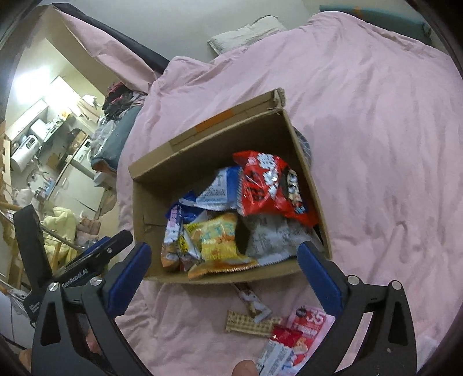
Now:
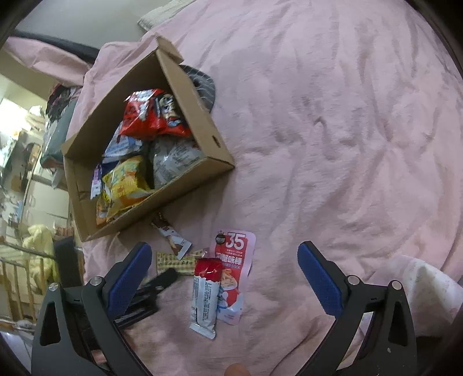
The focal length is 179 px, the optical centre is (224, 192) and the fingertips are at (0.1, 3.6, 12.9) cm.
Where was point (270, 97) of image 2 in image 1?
[367, 188]
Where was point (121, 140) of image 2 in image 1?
[220, 194]
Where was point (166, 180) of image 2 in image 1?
[264, 251]
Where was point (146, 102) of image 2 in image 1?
[270, 173]
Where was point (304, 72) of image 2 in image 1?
[396, 167]
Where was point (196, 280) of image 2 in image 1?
[272, 344]
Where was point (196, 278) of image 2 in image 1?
[272, 343]
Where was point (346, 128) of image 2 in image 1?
[419, 235]
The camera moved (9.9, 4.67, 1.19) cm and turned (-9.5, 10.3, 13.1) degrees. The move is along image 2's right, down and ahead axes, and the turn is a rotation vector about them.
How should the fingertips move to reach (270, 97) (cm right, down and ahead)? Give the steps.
Match in image 1: (367, 188)
Lens distortion: too large to triangulate
Depth ~ 22.0 cm
Right of the camera ~ 6.6 cm
Down from the camera ~ -13.3 cm
Offset = (right, down, depth) - fingertips = (6.6, -13.3, 22.0) - (0.1, 3.6, 12.9) = (6.5, -16.9, 9.1) cm
Between the fingers? no
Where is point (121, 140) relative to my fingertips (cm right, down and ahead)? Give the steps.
Match in image 1: (220, 194)
Lens distortion: too large to triangulate
Depth ~ 22.4 cm
Right of the camera ~ -15.1 cm
Down from the camera ~ -7.7 cm
Offset = (right, down, depth) - fingertips = (-15.1, -7.7, 22.4) - (0.1, 3.6, 12.9) = (-15.2, -11.3, 9.5) cm
Between the fingers? no
